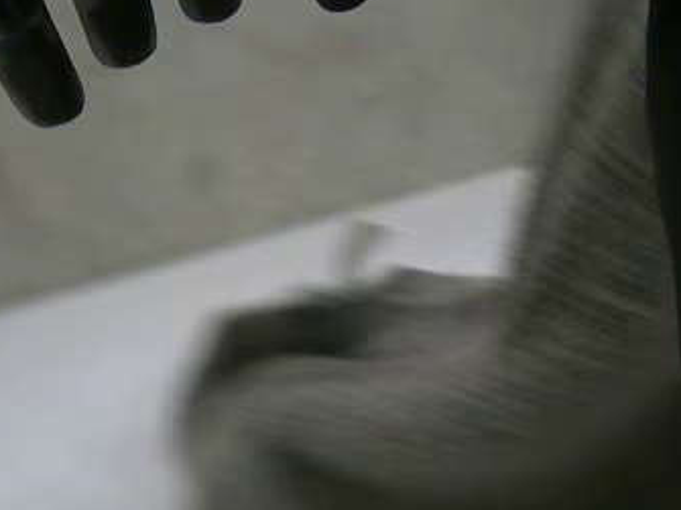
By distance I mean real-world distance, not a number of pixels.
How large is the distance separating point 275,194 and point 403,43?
0.220 meters

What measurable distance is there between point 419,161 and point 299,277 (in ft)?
0.925

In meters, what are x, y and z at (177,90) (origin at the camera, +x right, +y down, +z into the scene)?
(-0.138, -0.139, 0.698)

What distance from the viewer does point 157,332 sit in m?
0.572

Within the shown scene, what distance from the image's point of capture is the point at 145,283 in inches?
26.32

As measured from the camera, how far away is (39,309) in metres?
0.628

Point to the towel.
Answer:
(531, 494)

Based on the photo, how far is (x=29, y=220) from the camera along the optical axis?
2.080ft

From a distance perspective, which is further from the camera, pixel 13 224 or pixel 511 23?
pixel 511 23

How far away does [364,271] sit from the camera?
0.663m

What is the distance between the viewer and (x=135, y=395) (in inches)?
19.06

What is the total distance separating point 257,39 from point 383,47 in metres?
0.152

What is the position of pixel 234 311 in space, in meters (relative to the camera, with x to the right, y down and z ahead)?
(-0.078, 0.043, 0.597)

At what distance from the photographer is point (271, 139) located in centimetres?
76.4

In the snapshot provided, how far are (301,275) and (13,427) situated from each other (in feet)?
0.908

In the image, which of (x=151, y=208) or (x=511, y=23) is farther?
(x=511, y=23)

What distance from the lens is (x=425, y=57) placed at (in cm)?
87.1
